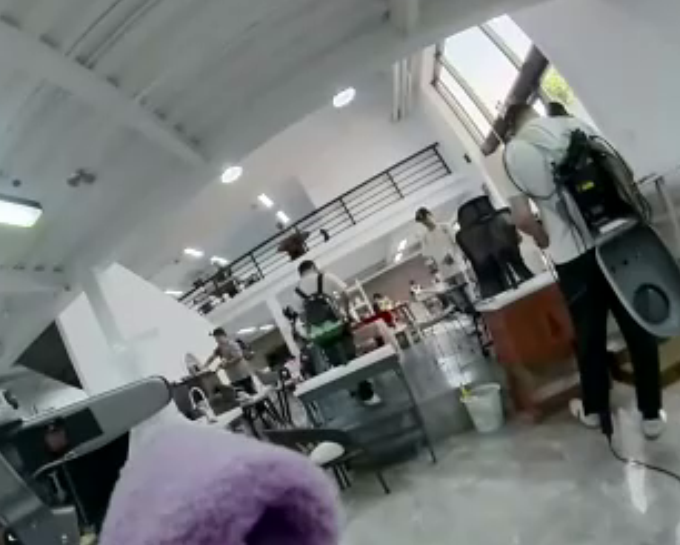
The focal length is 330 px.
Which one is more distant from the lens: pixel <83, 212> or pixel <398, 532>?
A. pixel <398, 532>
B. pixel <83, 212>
B
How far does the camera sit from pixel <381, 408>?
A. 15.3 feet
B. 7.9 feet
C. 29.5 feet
B
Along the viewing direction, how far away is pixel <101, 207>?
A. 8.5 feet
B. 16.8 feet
A
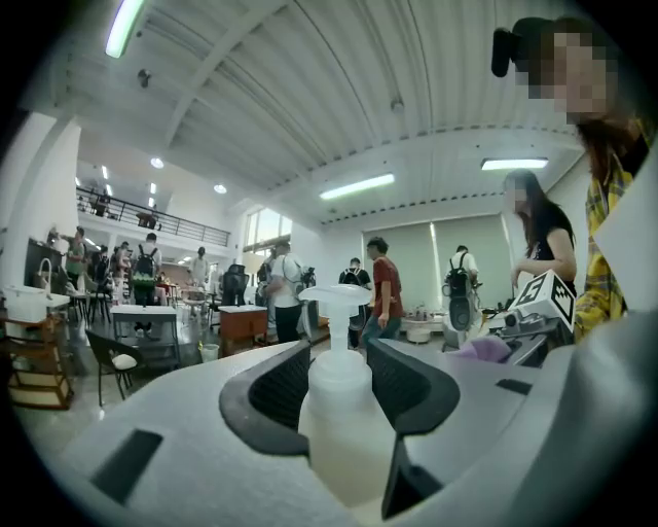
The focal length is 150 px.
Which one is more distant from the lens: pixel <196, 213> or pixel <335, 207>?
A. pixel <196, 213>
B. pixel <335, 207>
A
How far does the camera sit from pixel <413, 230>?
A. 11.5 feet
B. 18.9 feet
A
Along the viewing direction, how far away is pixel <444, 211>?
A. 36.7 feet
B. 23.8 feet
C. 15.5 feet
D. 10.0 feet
D
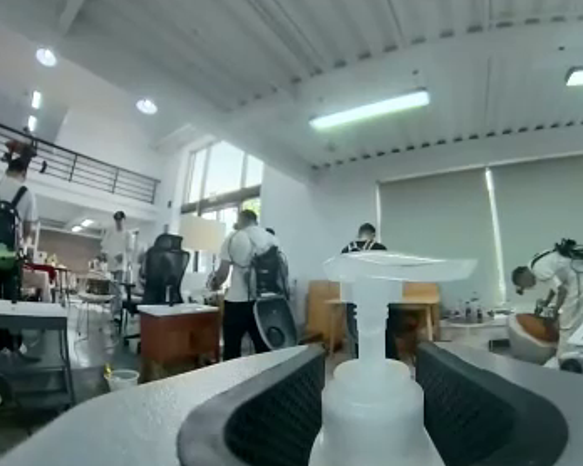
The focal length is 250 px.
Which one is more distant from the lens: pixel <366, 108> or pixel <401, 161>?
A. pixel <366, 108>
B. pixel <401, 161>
B
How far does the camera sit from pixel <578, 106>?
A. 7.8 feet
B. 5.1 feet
B
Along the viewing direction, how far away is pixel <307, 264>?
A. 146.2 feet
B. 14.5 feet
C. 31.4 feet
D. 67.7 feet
B
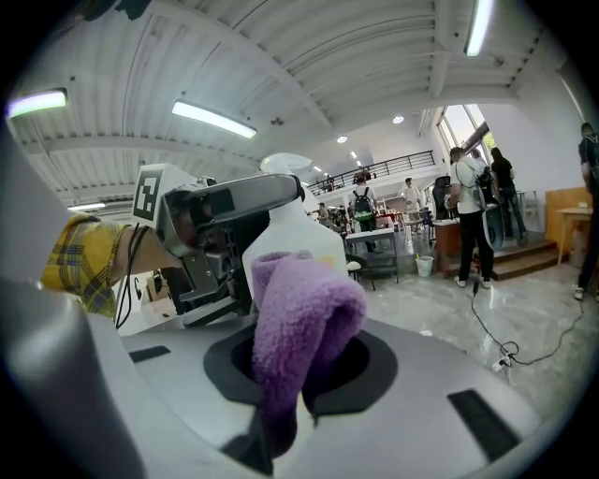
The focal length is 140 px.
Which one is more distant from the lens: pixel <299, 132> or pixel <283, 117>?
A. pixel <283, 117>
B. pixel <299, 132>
B
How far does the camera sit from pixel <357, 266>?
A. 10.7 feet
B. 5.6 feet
B
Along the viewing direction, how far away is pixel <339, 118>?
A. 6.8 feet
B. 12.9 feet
A
